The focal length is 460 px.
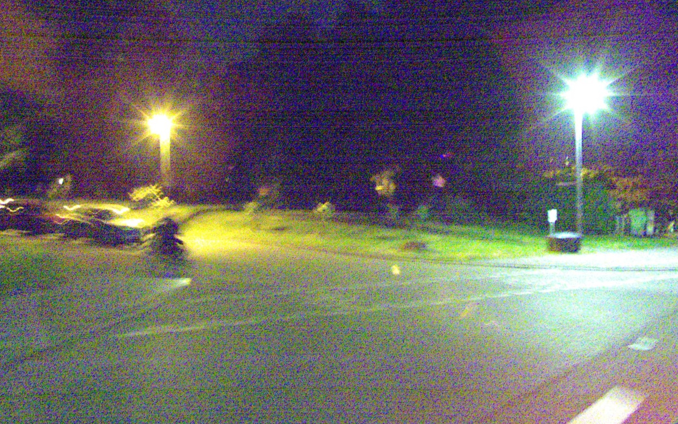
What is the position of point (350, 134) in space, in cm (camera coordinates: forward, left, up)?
(3128, -73, 508)

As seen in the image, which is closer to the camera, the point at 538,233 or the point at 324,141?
the point at 538,233

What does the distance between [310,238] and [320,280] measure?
1016 cm

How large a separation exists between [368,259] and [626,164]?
4113cm

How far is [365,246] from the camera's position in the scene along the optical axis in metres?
17.2

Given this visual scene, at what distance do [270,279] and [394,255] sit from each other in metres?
6.53

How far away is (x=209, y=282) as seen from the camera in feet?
29.9

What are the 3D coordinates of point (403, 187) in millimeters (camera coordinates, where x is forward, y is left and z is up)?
(41084, -5621, 2128)

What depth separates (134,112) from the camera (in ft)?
127

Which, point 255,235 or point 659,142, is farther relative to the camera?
point 659,142

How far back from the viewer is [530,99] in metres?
35.2

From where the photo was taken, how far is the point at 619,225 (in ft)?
102

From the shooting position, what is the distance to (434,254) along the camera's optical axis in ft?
49.7

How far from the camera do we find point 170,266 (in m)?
10.9

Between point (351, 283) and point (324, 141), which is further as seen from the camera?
point (324, 141)

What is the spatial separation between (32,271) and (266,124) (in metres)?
25.3

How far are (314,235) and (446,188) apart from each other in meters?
15.5

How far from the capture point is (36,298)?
7197mm

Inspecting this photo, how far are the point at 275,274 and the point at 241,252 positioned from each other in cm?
556

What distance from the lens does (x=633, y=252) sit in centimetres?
1755

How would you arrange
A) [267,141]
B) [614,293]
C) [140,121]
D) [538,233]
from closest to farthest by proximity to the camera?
[614,293] < [538,233] < [267,141] < [140,121]

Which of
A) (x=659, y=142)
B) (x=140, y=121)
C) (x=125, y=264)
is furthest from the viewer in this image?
(x=659, y=142)

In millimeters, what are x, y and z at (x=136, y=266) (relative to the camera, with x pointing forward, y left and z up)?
(10691, 4871, -1270)
